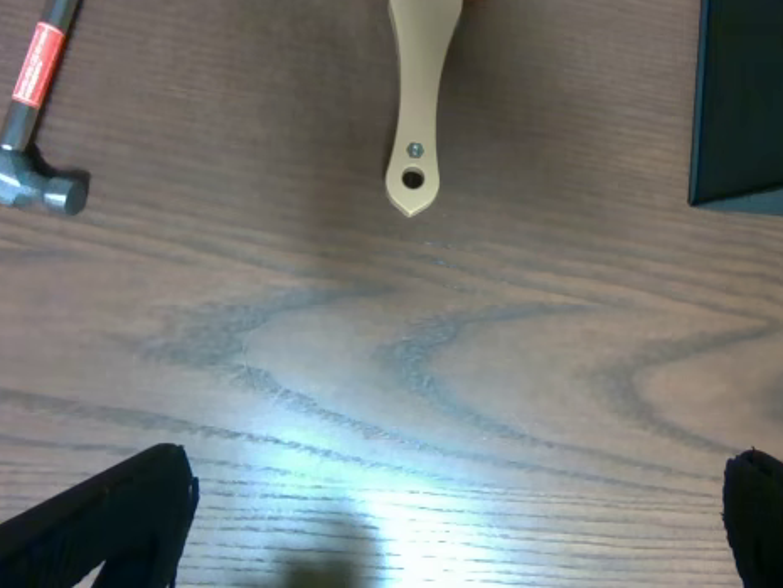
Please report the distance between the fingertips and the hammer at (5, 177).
24.3 centimetres
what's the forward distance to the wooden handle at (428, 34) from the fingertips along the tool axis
20.8 centimetres
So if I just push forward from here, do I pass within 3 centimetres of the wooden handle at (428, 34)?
nope
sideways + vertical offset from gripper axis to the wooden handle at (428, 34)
1.5 centimetres left and 6.6 centimetres up
